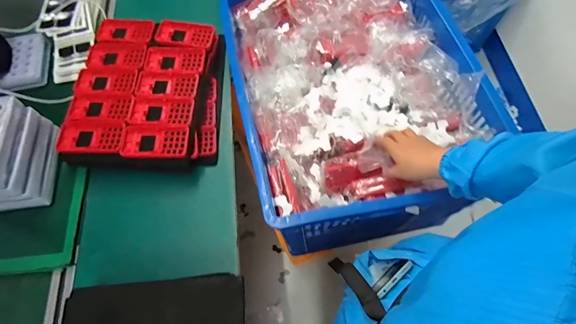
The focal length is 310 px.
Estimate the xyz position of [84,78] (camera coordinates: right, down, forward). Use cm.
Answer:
(-42.9, -17.5, 66.1)

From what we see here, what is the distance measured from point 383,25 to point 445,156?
0.394 m

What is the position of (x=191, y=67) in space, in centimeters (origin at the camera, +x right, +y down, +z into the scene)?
(-20.6, -20.1, 67.1)

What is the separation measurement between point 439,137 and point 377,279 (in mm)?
352

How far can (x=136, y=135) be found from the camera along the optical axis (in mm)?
604

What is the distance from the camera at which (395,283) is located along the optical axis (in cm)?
42.1

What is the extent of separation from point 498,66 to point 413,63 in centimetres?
110.9

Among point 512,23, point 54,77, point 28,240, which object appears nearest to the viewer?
point 28,240

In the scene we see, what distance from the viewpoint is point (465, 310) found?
21.2 cm

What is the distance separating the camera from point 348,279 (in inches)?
18.73

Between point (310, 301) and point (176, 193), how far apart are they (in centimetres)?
84.6

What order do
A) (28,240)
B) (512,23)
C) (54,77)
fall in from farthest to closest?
(512,23), (54,77), (28,240)

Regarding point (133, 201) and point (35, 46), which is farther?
point (35, 46)

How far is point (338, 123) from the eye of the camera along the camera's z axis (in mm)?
686

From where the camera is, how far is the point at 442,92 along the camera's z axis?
716mm

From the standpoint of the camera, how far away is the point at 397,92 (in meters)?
0.712

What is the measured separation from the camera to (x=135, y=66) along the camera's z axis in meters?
0.665

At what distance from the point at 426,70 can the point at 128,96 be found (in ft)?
2.088

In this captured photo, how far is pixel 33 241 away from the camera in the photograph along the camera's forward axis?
0.576 meters

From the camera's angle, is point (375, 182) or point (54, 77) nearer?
point (375, 182)

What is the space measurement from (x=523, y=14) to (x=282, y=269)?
1473 millimetres

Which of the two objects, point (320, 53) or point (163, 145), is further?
point (320, 53)

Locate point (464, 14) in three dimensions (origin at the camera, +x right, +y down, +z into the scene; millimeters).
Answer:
(780, -654, 1389)
